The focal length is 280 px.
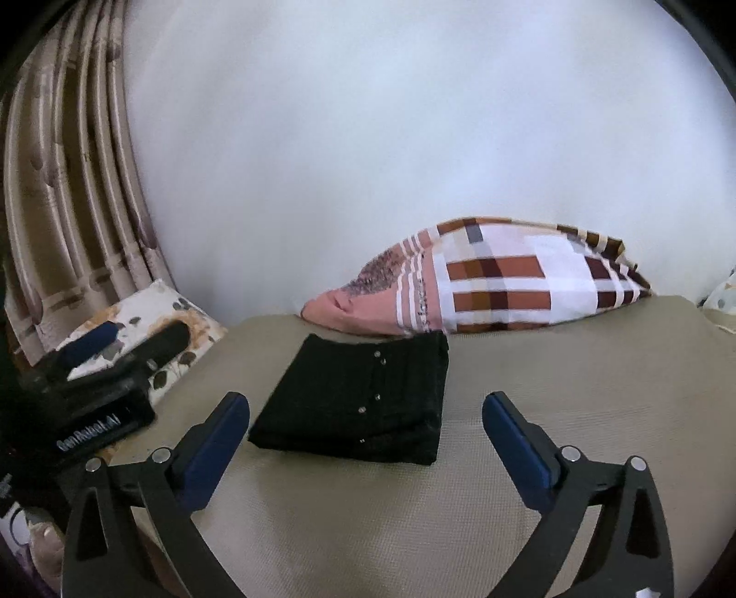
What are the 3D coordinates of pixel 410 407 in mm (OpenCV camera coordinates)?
(51, 112, 319)

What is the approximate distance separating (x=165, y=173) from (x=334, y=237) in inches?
28.45

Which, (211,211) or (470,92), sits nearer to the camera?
(470,92)

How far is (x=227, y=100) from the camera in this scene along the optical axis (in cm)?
57.5

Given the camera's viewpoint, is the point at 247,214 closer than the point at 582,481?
No

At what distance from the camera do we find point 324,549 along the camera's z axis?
198mm

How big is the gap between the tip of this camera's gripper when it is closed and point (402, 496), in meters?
0.187

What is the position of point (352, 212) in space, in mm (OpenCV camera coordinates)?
(-35, -245, 663)

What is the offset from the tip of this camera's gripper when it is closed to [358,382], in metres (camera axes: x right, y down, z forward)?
(-0.012, 0.060, 0.256)

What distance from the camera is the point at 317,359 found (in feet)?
1.492

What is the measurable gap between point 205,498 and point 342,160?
26.88 inches

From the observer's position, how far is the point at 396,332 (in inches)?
20.29

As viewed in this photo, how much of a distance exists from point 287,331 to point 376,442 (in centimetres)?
41.8

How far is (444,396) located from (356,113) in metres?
0.611

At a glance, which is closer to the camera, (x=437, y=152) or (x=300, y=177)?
(x=437, y=152)

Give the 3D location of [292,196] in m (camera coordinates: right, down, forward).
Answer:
(-0.193, -0.306, 0.684)

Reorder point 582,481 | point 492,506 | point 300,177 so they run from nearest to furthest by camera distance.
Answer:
point 582,481
point 492,506
point 300,177

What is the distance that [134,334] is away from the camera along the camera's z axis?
0.560m

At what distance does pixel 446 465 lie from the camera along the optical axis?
259 mm

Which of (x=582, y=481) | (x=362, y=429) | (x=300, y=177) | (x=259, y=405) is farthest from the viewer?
(x=300, y=177)

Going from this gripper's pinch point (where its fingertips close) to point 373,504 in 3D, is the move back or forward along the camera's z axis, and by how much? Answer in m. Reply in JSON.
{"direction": "forward", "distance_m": 0.109}

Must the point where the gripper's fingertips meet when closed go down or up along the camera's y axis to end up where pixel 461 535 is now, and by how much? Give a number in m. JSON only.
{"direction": "down", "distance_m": 0.160}

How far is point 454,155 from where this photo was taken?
1.737 ft

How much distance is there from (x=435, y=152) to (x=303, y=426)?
0.584 m

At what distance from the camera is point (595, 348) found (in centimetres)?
31.9

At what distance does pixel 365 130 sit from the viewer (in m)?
0.555

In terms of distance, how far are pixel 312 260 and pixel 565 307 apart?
0.620 metres
